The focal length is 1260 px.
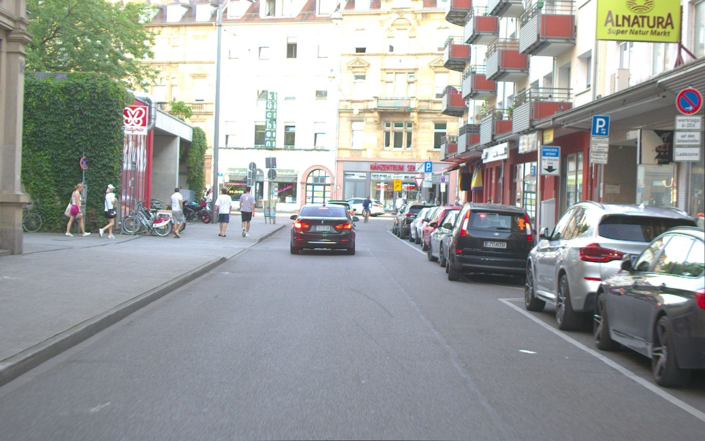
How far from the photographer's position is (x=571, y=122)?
37645 millimetres

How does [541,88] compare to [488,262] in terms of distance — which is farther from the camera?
[541,88]

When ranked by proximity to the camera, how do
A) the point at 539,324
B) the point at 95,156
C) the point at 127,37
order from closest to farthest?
1. the point at 539,324
2. the point at 95,156
3. the point at 127,37

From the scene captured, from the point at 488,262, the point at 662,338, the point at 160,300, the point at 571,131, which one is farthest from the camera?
the point at 571,131

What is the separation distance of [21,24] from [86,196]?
16.5 metres

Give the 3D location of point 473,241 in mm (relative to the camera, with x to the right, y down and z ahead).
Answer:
(2431, 507, 24805)

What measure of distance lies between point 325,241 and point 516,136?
16126mm

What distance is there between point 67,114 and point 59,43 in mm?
14771

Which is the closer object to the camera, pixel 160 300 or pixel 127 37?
pixel 160 300

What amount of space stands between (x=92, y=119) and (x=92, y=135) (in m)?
0.57

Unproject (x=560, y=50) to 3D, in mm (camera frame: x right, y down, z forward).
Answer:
(7168, -5578, 42774)

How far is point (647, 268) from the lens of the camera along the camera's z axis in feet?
42.1

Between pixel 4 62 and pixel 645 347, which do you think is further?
pixel 4 62

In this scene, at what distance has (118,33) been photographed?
212 ft

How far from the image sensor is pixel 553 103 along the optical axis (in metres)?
40.9

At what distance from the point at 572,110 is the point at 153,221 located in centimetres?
1606

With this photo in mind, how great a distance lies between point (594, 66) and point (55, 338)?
3053 cm

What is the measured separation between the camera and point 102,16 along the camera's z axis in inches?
2166

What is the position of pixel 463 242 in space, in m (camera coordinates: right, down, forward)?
(2.28, 0.53, 25.40)

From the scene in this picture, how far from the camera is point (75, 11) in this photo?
55950 millimetres

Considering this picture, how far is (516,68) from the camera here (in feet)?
167

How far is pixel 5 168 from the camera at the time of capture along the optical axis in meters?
25.4

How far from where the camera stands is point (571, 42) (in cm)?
4091
